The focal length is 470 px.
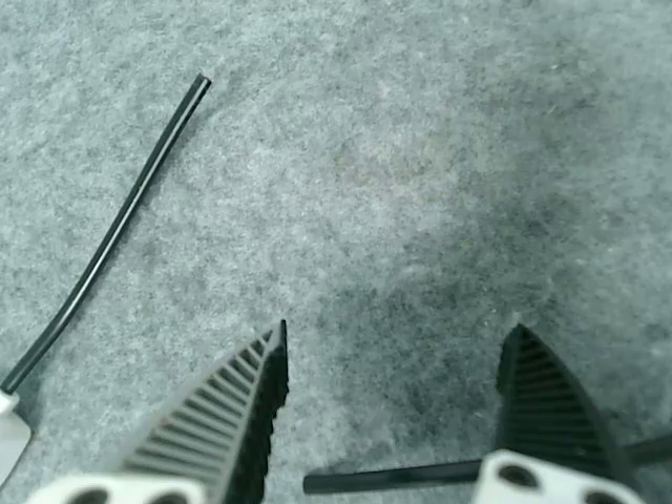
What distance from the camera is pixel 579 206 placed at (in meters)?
0.136

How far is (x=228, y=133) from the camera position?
0.165 meters

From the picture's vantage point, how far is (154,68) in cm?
17.5

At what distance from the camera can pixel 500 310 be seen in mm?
137

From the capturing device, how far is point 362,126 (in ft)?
0.506

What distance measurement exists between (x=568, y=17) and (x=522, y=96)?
2.6 cm

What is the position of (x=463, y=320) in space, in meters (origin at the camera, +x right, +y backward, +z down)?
(0.038, -0.137, 0.019)

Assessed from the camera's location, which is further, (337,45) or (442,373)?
(337,45)

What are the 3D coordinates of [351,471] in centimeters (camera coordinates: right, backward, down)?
(0.5, -13.9, 6.4)

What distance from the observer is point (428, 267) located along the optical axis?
143mm

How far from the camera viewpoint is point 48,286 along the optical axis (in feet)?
0.563

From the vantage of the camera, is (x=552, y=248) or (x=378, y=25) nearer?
(x=552, y=248)

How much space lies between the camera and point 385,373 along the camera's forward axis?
0.141 meters

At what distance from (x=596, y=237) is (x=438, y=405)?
0.215 feet

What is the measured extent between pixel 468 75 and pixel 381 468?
122mm

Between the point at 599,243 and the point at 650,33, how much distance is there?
0.063m

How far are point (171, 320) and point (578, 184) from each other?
0.134 meters

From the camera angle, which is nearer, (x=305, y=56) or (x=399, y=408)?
(x=399, y=408)

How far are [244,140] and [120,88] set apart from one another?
0.056 meters

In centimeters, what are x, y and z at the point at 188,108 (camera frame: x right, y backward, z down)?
(-5.0, -16.2, -5.0)

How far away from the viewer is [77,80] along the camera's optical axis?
0.182m
